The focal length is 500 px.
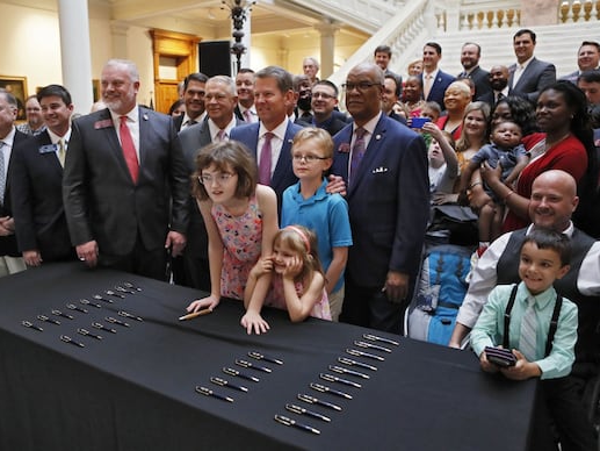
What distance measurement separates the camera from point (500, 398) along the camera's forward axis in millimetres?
1394

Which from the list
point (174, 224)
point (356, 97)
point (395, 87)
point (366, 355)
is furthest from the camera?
point (395, 87)

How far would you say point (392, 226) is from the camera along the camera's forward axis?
97.0 inches

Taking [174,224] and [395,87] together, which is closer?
[174,224]

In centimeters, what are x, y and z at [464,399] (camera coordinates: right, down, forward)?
(45, 47, 138)

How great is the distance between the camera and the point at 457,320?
2.28 m

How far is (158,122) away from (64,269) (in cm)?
97

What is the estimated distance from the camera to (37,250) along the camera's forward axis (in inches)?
114

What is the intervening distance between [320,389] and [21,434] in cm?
124

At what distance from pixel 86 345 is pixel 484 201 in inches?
89.8

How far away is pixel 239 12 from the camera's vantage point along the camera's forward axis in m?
6.68

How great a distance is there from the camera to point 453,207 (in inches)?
129

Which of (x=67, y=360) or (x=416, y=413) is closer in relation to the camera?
(x=416, y=413)

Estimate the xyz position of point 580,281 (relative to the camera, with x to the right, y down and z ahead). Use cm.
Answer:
(111, 22, 201)

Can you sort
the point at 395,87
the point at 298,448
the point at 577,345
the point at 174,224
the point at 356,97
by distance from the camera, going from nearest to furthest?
the point at 298,448 < the point at 577,345 < the point at 356,97 < the point at 174,224 < the point at 395,87

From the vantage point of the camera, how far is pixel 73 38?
7.14 meters

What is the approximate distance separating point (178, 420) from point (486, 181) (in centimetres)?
211

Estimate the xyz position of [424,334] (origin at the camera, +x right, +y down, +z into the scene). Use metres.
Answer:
(0.73, 0.64, 2.98)

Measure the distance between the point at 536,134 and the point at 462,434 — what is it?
2.49 meters

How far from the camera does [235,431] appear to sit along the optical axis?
1288mm

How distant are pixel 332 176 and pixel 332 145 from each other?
6.8 inches

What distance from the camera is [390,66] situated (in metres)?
9.89
